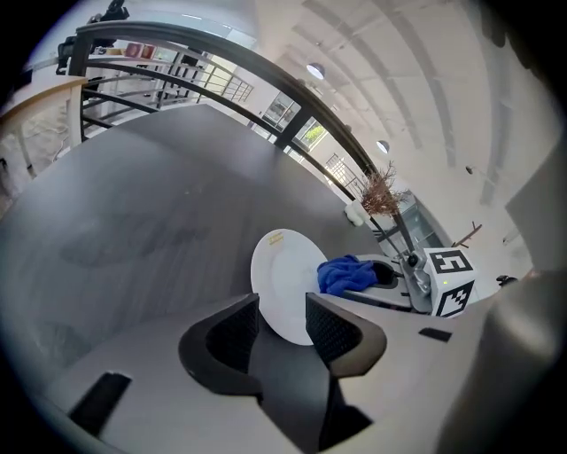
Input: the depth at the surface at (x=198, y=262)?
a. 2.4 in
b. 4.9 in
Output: b
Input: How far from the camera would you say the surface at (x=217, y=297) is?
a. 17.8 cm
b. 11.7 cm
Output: b
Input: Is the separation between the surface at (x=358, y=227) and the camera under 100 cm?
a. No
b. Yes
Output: b
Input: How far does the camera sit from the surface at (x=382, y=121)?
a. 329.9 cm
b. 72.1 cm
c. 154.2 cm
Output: a
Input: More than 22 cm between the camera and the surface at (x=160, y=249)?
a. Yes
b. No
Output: b
